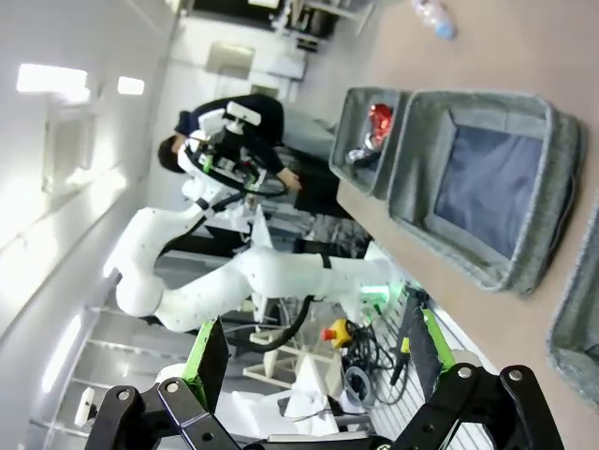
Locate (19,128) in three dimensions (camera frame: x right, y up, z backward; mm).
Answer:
(-1894, 708, -1691)

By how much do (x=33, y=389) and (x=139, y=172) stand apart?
384.7 cm

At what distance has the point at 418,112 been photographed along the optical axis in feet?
1.689

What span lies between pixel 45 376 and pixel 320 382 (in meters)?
2.809

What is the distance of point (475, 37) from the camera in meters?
0.464

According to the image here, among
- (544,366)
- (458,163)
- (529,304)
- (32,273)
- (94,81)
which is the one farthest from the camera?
(94,81)

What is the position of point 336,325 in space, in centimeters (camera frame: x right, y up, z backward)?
(12.7, -30.7, -111.3)

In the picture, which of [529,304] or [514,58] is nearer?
[529,304]

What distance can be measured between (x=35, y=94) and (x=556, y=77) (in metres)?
2.778

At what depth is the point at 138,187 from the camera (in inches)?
202.11

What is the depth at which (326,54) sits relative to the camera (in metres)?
4.827

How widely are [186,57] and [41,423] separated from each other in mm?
5826

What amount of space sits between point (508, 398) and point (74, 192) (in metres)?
3.632

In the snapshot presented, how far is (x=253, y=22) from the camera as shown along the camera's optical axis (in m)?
5.384

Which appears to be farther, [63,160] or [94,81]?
[94,81]

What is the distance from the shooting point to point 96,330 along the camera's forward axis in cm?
333.2

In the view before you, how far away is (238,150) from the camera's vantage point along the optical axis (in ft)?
2.454

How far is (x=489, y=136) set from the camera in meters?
0.436

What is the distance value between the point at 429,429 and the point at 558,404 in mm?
339

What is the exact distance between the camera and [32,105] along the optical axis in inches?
70.57

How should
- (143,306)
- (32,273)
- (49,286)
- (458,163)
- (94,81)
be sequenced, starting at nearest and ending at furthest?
1. (458,163)
2. (143,306)
3. (32,273)
4. (49,286)
5. (94,81)

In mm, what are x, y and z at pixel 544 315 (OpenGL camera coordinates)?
(284, -95, -317)

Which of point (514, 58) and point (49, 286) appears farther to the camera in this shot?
point (49, 286)
